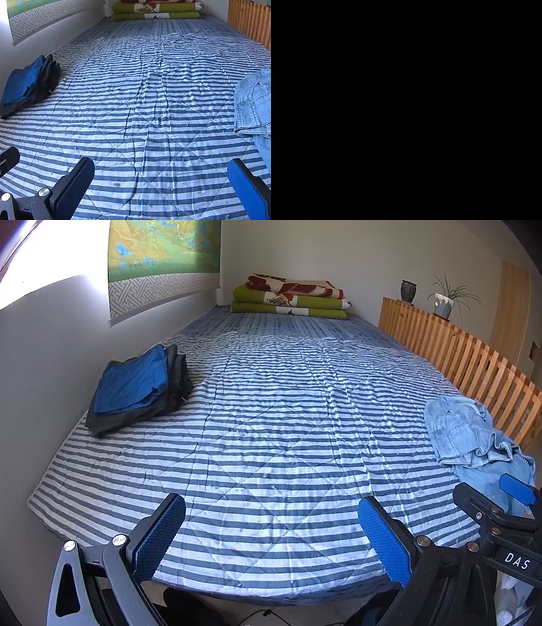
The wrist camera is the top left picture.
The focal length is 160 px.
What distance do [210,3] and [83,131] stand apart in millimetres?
2056

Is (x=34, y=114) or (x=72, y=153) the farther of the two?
(x=34, y=114)

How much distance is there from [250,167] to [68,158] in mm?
408

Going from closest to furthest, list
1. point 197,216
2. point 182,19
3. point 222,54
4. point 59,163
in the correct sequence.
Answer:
point 197,216
point 59,163
point 222,54
point 182,19

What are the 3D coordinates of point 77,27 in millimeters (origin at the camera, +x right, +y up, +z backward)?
(-565, 752, -1288)

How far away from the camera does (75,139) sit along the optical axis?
1.277 feet

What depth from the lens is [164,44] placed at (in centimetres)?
76.9

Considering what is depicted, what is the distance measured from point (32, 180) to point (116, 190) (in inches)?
8.75

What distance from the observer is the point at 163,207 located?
0.237 metres

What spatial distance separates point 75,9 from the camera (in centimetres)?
117.4

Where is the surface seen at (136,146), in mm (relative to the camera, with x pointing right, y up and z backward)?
(2, -79, -347)

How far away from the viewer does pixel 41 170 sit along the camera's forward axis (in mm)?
332

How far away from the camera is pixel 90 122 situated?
42.9cm

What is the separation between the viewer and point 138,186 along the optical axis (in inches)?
10.95

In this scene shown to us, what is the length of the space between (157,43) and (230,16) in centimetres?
109.0

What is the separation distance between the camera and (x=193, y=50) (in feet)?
2.248

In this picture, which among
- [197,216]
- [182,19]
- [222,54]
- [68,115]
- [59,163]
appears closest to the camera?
[197,216]

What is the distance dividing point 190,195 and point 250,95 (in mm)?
317

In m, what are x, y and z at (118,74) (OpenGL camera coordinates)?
(-0.064, 0.130, -0.592)

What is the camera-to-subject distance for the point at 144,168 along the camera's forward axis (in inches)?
11.98

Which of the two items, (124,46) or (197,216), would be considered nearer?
(197,216)

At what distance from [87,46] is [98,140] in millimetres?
754

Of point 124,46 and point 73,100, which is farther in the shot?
point 124,46
